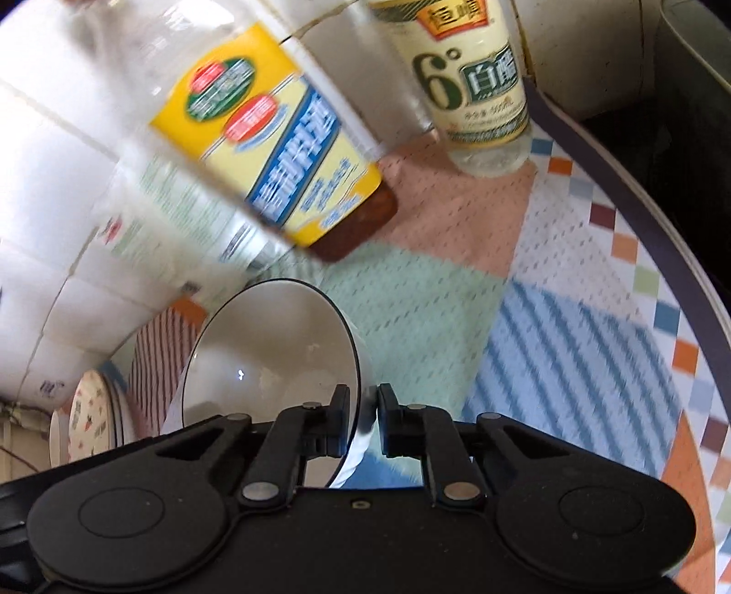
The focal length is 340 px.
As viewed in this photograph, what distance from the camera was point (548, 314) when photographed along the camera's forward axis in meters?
0.163

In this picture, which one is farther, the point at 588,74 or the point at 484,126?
the point at 588,74

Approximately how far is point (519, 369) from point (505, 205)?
0.341 feet

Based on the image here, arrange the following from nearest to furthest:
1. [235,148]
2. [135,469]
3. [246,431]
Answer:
[135,469] → [246,431] → [235,148]

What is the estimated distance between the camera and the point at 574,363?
0.148 meters

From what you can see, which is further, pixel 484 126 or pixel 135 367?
pixel 135 367

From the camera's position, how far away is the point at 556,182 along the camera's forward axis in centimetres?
18.1

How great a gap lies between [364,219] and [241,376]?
0.125 m

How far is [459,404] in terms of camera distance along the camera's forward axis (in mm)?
171

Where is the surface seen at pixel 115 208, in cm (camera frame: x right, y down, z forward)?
(-18.2, -8.0, 19.6)

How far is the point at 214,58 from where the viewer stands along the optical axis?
106 mm

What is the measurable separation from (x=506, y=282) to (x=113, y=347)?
1.559ft

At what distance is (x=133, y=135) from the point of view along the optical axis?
0.175m

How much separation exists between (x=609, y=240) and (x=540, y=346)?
7.8cm

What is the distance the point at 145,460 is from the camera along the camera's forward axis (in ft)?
0.198

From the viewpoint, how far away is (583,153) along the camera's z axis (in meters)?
0.176

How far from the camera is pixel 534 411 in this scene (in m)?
0.151

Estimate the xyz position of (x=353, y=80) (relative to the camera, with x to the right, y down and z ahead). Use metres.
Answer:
(-0.005, -0.162, 0.193)

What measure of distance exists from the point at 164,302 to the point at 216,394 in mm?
228

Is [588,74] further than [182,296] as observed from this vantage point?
No

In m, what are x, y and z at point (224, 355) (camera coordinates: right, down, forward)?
(-0.074, 0.021, 0.175)

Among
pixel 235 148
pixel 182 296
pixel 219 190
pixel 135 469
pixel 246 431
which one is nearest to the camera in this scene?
pixel 135 469

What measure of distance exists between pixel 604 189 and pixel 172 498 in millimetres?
248
